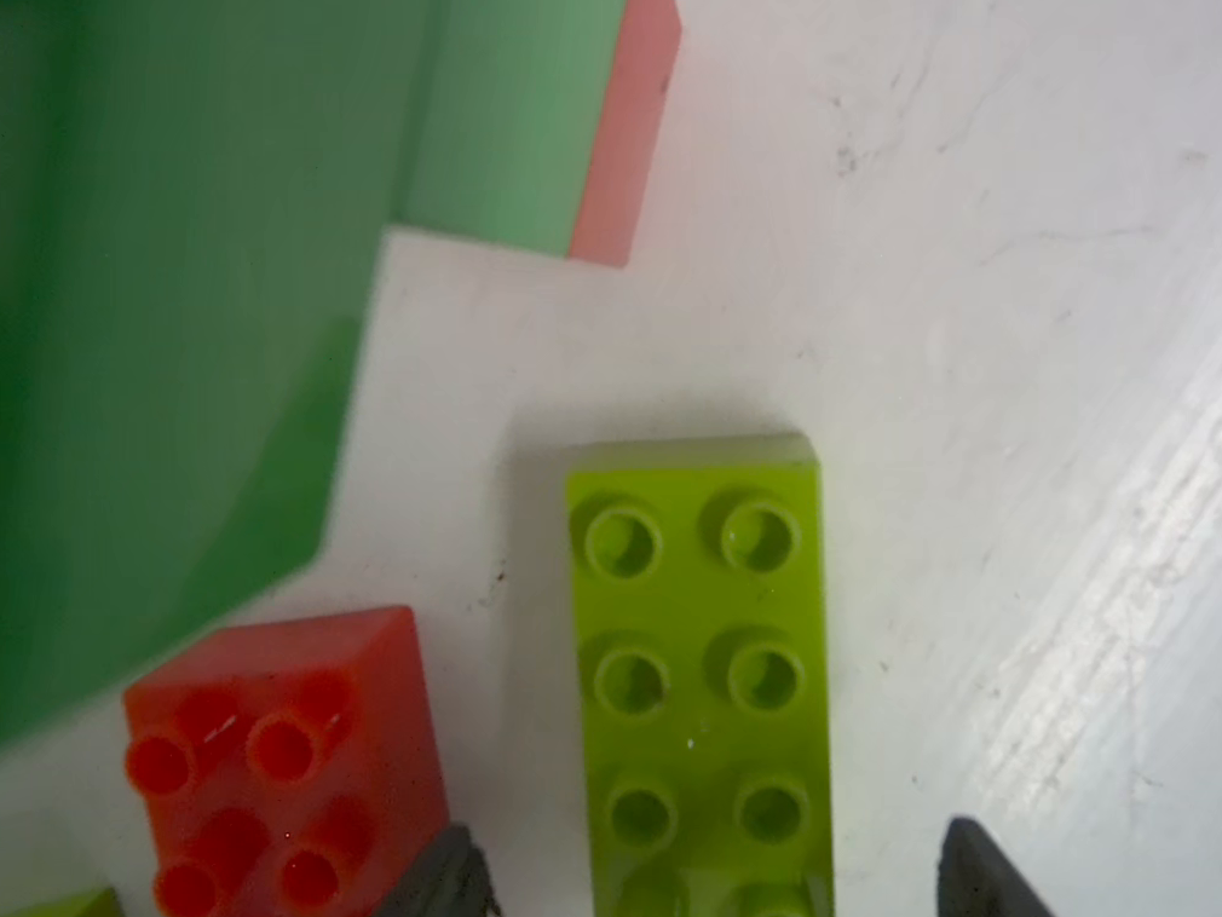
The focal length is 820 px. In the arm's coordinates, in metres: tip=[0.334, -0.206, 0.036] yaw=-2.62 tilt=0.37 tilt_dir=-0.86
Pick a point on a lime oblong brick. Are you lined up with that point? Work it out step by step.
Lime oblong brick: pixel (702, 705)
Where the gripper would land: (723, 825)
Offset right in the image ≈ -0.002 m
Offset up in the image ≈ 0.015 m
Image right, in the arm's axes = (cos(yaw), sin(yaw)) = (cos(-2.62), sin(-2.62)) = (-0.867, -0.498)
Image up, in the arm's axes = (-sin(yaw), cos(yaw)) = (0.498, -0.867)
Move = offset right · image right + offset up · image up = -0.002 · (-0.867, -0.498) + 0.015 · (0.498, -0.867) = (0.009, -0.012) m
Goal = tip + move = (0.334, -0.206) + (0.009, -0.012) = (0.343, -0.218) m
Length of the move = √(0.009² + (-0.012)²) = 0.015 m
Lined up (within 0.02 m)? 0.015 < 0.02, so yes
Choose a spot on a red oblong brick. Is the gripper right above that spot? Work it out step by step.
Red oblong brick: pixel (284, 792)
Where the gripper would land: (723, 825)
Offset right in the image ≈ -0.058 m
Offset up in the image ≈ 0.001 m
Image right, in the arm's axes = (cos(yaw), sin(yaw)) = (cos(-2.62), sin(-2.62)) = (-0.867, -0.498)
Image up, in the arm's axes = (-sin(yaw), cos(yaw)) = (0.498, -0.867)
Move = offset right · image right + offset up · image up = -0.058 · (-0.867, -0.498) + 0.001 · (0.498, -0.867) = (0.051, 0.028) m
Goal = tip + move = (0.334, -0.206) + (0.051, 0.028) = (0.385, -0.178) m
Length of the move = √(0.051² + 0.028²) = 0.058 m
Lined up (within 0.02 m)? 0.058 ≥ 0.02, so no
